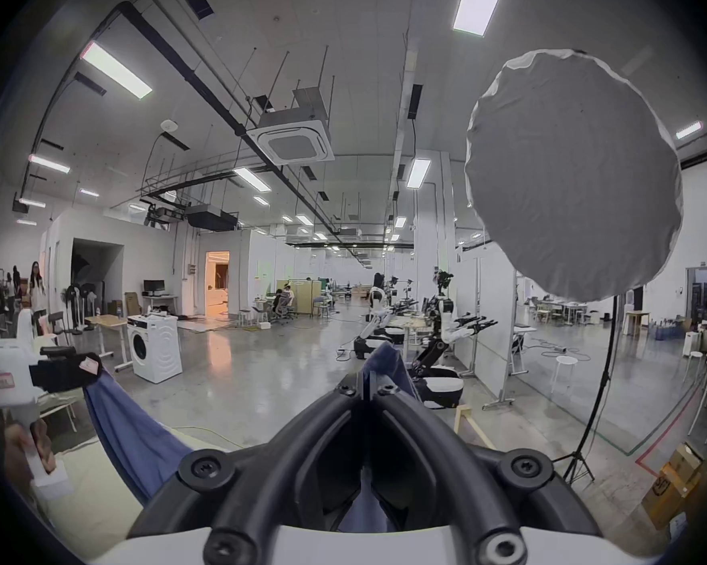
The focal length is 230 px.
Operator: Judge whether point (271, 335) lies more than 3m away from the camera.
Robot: yep
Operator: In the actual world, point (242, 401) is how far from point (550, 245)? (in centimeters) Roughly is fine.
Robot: My estimate is 301cm.
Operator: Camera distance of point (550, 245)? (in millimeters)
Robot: Roughly 577mm from the viewpoint.
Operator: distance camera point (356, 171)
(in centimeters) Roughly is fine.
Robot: Looks like 659cm.
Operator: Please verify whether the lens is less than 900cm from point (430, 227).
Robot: yep
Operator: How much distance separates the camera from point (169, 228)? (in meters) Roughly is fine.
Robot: Maybe 6.02m.
